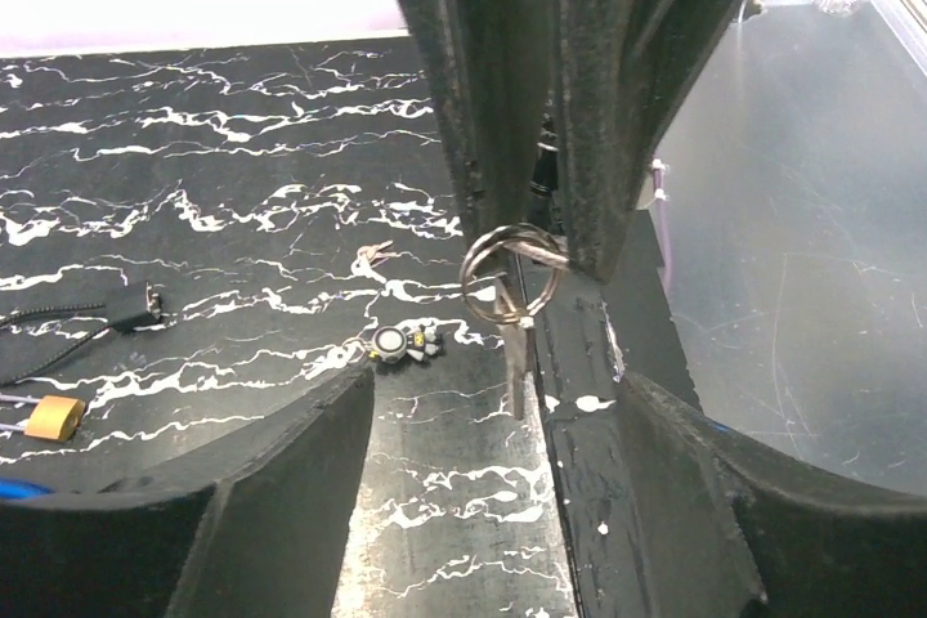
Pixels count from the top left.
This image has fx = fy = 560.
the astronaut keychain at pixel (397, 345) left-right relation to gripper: left
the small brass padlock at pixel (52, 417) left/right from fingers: left by 31.4 centimetres
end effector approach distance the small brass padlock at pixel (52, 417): 10.9 centimetres
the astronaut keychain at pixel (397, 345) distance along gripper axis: 16.9 centimetres
